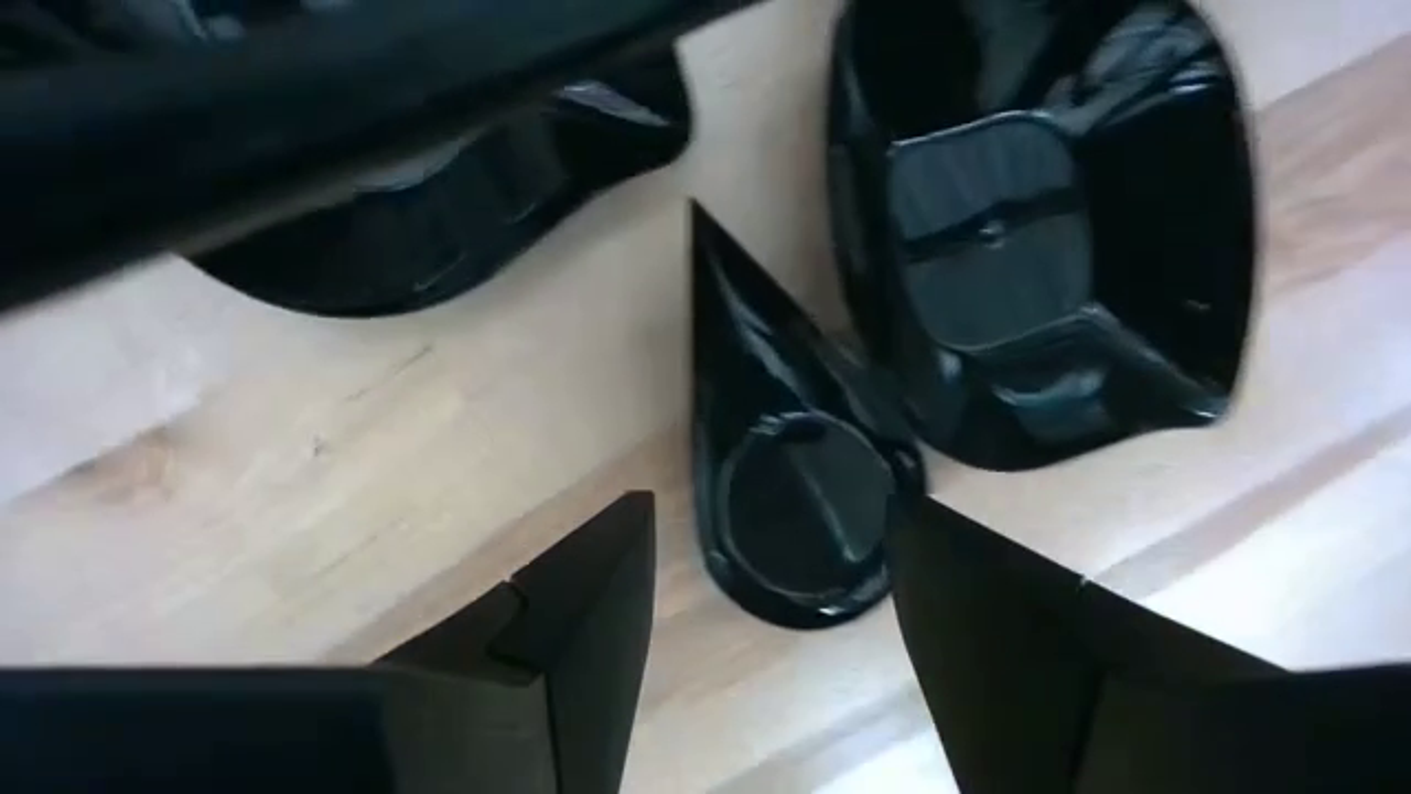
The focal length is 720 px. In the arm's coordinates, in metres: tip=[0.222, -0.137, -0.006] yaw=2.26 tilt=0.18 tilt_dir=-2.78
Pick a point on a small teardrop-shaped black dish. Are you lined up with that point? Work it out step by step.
Small teardrop-shaped black dish: pixel (777, 477)
Where the gripper would land: (753, 472)
Error right in the image: about 0.005 m
Error up in the image: about -0.002 m
Image right, in the arm's axes = (cos(yaw), sin(yaw)) = (cos(2.26), sin(2.26)) = (-0.636, 0.772)
Image up, in the arm's axes = (-sin(yaw), cos(yaw)) = (-0.772, -0.636)
Move = error right * image right + error up * image up = 0.005 * (-0.636, 0.772) + (-0.002) * (-0.772, -0.636) = (-0.002, 0.005) m
New position = tip + move = (0.222, -0.137) + (-0.002, 0.005) = (0.220, -0.132) m
Length of the move = sqrt((-0.002)^2 + 0.005^2) = 0.005 m
Lined up (within 0.02 m)? 0.005 < 0.02, so yes
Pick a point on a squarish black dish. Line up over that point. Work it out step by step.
Squarish black dish: pixel (1037, 232)
Where the gripper would land: (753, 472)
Error right in the image: about 0.053 m
Error up in the image: about 0.046 m
Image right, in the arm's axes = (cos(yaw), sin(yaw)) = (cos(2.26), sin(2.26)) = (-0.636, 0.772)
Image up, in the arm's axes = (-sin(yaw), cos(yaw)) = (-0.772, -0.636)
Move = error right * image right + error up * image up = 0.053 * (-0.636, 0.772) + 0.046 * (-0.772, -0.636) = (-0.069, 0.012) m
New position = tip + move = (0.222, -0.137) + (-0.069, 0.012) = (0.153, -0.125) m
Length of the move = sqrt((-0.069)^2 + 0.012^2) = 0.070 m
Lined up before moving (within 0.02 m)? 0.070 >= 0.02, so no
